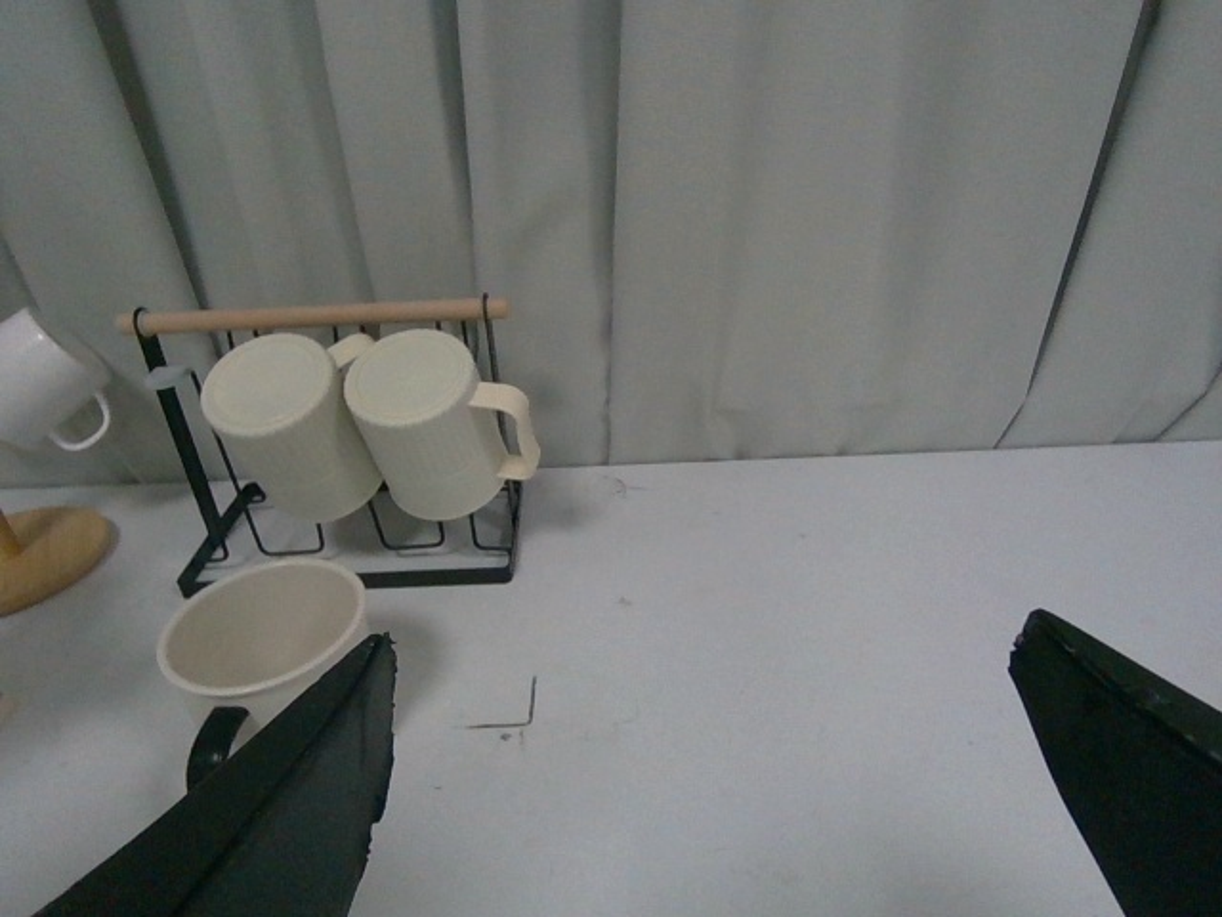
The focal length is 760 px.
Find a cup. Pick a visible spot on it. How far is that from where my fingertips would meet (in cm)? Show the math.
Where the fingertips would meet: at (671, 638), depth ≈ 10.0 cm
Cup: at (260, 627), depth ≈ 40.4 cm
Ahead = object depth − fingertip depth = 40.4 − 10.0 = 30.4 cm
Right of the fingertips ≈ -19.6 cm
Down from the fingertips ≈ 6.3 cm
Straight-line distance = √(ahead² + right² + down²) = √(30.4² + (-19.6)² + 6.3²) = 36.7 cm
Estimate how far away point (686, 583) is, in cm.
50.9
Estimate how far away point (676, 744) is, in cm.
39.8
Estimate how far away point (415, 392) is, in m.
0.42
